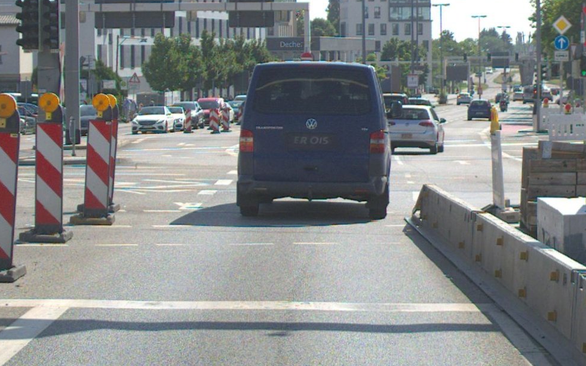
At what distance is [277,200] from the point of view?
83.2 ft

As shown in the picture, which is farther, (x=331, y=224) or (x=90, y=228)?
(x=331, y=224)

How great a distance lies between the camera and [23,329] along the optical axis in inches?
513

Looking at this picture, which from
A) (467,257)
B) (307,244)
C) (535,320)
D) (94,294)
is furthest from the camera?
(307,244)

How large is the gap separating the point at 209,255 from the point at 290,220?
5381 mm

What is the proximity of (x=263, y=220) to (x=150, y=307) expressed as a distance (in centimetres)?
996

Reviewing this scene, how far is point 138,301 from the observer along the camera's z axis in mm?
14877

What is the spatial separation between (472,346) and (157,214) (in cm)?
1313

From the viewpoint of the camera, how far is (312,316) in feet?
46.2

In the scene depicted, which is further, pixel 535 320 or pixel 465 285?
pixel 465 285

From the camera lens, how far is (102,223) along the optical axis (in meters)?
23.4

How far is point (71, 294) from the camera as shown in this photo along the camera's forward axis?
50.9 feet

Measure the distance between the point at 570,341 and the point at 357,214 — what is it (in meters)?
13.9

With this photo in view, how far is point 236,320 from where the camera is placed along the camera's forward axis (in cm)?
1377

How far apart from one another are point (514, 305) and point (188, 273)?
3502mm

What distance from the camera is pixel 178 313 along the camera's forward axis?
46.5 ft

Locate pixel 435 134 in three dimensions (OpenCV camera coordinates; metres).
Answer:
(4.20, -1.43, 60.21)

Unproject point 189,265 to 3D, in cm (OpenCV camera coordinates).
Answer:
(-91, 72, 1797)

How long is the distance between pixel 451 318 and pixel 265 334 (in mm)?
1625

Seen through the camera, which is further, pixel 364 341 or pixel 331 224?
pixel 331 224

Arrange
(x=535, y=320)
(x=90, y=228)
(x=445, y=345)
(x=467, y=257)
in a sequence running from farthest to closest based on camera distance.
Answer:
1. (x=90, y=228)
2. (x=467, y=257)
3. (x=535, y=320)
4. (x=445, y=345)

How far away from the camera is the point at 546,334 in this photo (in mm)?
12952

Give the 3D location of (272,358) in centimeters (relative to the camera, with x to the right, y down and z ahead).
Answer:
(-12, 101, 1186)
